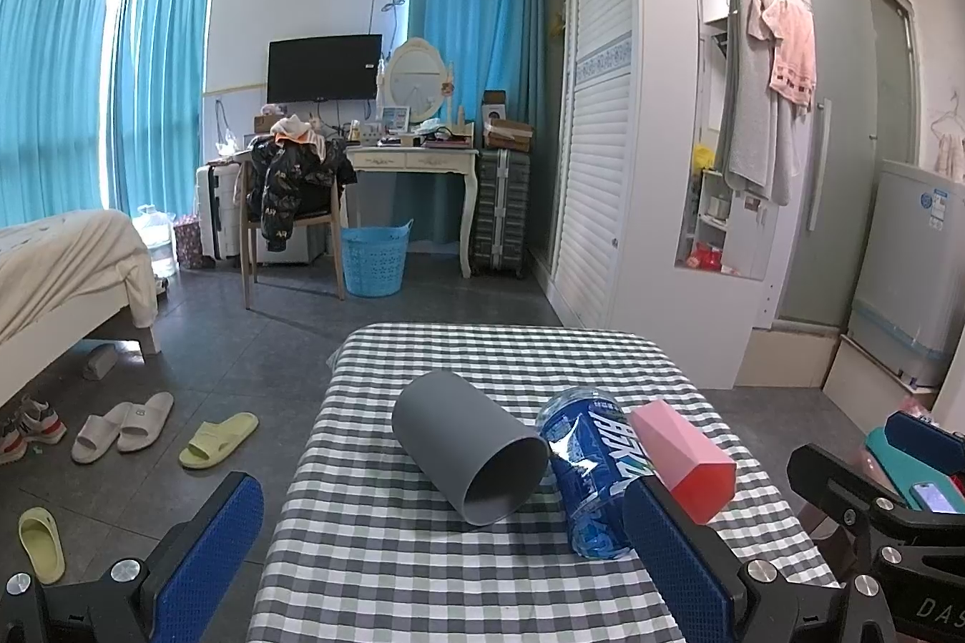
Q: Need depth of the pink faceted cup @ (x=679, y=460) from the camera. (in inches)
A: It's roughly 10.0 in from the lens.
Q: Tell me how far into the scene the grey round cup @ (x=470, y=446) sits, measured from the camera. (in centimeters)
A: Maybe 25.9 cm.
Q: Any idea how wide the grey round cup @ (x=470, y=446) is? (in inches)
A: That'd be about 2.7 in.
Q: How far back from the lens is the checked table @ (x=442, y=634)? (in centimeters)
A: 20.4 cm.
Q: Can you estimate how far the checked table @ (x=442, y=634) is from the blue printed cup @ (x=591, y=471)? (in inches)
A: They're about 4.9 in apart.
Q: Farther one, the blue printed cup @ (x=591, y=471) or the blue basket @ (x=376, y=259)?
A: The blue basket.
